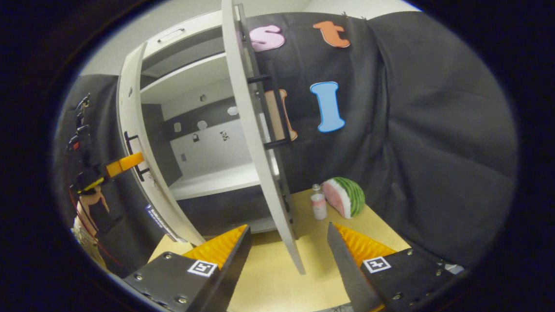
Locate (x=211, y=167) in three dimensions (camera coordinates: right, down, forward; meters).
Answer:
(-0.324, 0.062, 0.706)

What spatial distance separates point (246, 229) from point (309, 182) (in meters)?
0.845

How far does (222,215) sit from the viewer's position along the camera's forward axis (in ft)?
2.164

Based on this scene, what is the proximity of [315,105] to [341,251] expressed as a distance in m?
0.802

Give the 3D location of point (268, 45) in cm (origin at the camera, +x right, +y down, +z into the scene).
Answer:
(-5.9, -69.1, 65.2)

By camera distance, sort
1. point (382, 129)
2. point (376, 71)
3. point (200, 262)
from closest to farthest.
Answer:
point (200, 262) → point (376, 71) → point (382, 129)

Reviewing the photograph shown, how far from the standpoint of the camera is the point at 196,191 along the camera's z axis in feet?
1.618

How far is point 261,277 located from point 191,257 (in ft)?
1.813

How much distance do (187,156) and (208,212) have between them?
33.5 centimetres

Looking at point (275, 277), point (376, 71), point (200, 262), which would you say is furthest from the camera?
point (376, 71)

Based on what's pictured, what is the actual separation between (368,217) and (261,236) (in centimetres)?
52.1

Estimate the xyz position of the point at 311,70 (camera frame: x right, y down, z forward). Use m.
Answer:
(0.175, -0.526, 0.703)

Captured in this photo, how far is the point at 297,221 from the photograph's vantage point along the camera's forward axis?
0.718 m

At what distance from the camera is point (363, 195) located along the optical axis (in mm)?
657

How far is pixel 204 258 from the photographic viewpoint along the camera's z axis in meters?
0.076

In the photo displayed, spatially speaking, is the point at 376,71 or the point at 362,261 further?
the point at 376,71

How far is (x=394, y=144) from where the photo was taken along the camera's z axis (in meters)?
0.746

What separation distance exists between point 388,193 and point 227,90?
4.176ft

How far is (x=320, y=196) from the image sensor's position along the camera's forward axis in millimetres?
684

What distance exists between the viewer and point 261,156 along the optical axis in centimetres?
18.1

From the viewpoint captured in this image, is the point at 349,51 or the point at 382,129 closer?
the point at 349,51

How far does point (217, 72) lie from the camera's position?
48.7 cm

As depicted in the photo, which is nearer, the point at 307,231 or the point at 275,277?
the point at 275,277
